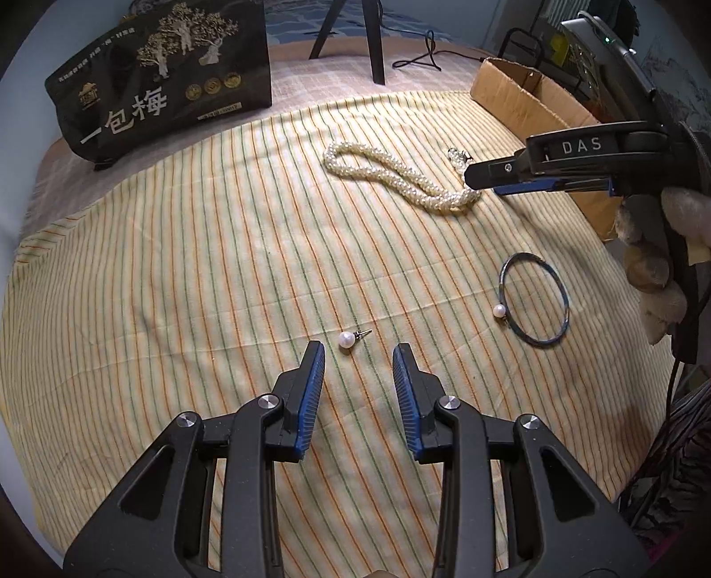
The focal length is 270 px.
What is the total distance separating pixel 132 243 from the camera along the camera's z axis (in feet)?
0.499

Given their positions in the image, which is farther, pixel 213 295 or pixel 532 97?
pixel 532 97

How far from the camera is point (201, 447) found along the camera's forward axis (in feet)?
0.183

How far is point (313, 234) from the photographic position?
0.171 meters

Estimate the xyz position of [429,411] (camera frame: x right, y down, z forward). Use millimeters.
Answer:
(21, 37, 70)

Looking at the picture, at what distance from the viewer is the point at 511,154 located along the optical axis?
0.765 feet

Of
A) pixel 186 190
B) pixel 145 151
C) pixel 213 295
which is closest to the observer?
pixel 213 295

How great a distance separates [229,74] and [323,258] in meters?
0.205

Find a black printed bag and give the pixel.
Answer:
[165,76]

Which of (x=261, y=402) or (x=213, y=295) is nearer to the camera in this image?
(x=261, y=402)

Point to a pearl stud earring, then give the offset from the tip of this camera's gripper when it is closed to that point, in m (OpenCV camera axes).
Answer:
[347,340], offset (-0.004, -0.003, 0.011)

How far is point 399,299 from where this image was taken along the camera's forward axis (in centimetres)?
15.7

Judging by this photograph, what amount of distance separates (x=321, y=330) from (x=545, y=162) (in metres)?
0.145

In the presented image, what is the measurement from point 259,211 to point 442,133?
187mm

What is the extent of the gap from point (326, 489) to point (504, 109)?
0.385 metres

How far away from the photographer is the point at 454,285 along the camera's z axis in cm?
16.4

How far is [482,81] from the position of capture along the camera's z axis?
0.806ft

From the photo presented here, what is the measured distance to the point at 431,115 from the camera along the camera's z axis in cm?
24.2

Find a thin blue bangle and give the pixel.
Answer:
[534,305]

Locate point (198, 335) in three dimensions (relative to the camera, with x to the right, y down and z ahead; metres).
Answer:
(-0.090, 0.031, 0.136)
